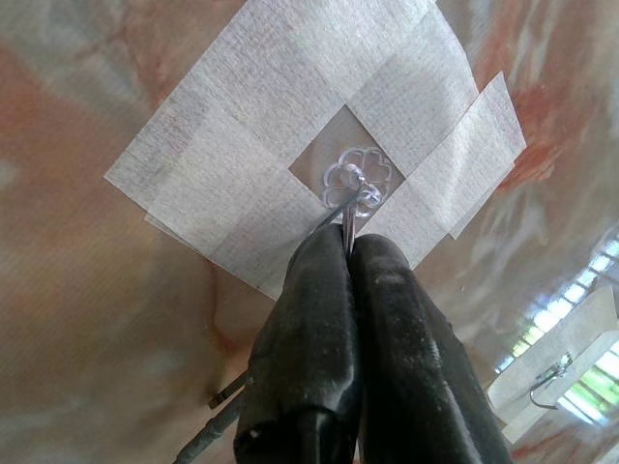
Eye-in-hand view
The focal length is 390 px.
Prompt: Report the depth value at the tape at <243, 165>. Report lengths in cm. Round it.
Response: Close to 10 cm.

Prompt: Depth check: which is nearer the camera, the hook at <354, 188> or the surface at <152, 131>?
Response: The surface at <152, 131> is the nearer one.

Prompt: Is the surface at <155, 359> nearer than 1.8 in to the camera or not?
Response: no

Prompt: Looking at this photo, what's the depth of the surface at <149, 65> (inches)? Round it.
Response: About 3 in from the camera.

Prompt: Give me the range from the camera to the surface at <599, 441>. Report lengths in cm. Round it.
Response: Depth: 36 cm.

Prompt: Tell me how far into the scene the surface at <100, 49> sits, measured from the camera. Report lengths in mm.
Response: 76 mm or so.

